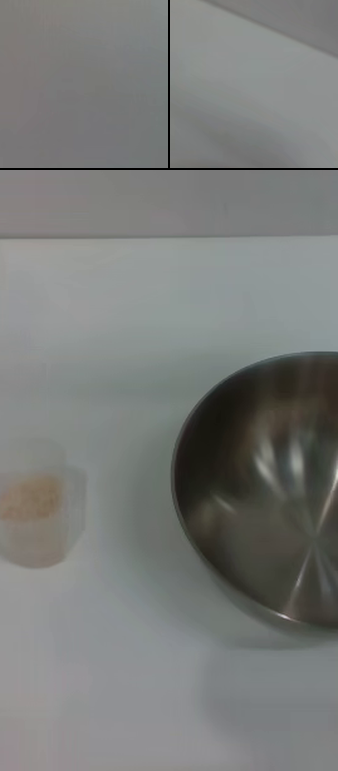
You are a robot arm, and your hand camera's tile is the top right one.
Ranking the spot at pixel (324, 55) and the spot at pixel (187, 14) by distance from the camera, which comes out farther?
The spot at pixel (187, 14).
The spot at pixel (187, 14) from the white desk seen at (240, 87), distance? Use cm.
About 18.3 cm.
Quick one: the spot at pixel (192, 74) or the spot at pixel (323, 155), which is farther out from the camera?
The spot at pixel (192, 74).
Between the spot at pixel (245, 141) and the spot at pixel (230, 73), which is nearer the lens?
The spot at pixel (245, 141).
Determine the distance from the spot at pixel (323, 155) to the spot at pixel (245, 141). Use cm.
About 9.1 cm.
